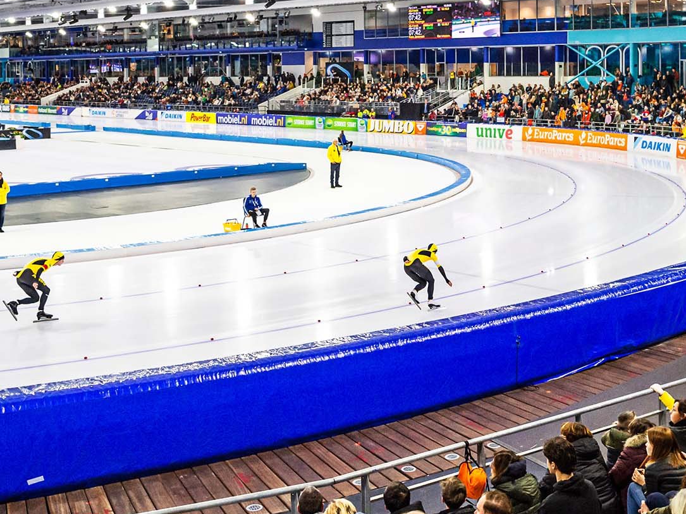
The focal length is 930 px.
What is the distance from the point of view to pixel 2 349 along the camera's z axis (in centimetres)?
1104

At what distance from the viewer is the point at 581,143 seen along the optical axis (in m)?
37.2

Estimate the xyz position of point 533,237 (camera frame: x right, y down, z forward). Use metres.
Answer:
(3.60, -0.36, 17.33)

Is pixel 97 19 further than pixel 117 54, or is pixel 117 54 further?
pixel 117 54

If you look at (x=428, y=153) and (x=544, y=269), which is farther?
(x=428, y=153)

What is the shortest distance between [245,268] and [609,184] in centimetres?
1328

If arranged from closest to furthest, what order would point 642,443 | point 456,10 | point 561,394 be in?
point 642,443 < point 561,394 < point 456,10

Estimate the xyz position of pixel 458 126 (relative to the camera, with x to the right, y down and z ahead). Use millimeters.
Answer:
(5355, -6075, 42599)

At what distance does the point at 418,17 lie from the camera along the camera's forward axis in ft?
153

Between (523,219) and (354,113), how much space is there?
3075cm

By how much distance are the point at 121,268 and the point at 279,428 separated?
785cm

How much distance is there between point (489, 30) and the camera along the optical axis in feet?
148

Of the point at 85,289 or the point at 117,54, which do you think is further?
the point at 117,54

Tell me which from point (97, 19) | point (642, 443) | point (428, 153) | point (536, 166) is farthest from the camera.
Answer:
point (97, 19)

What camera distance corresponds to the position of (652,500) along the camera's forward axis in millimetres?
4315

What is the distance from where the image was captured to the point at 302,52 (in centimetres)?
6037

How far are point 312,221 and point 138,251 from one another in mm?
3938

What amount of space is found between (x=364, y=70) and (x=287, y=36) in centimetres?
585

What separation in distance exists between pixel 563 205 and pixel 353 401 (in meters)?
13.9

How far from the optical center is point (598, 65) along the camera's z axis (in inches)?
1805

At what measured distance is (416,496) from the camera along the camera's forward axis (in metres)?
6.81

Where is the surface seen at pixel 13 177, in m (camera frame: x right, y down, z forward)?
(-9.56, -2.34, 27.84)

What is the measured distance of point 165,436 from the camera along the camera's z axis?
25.4 feet
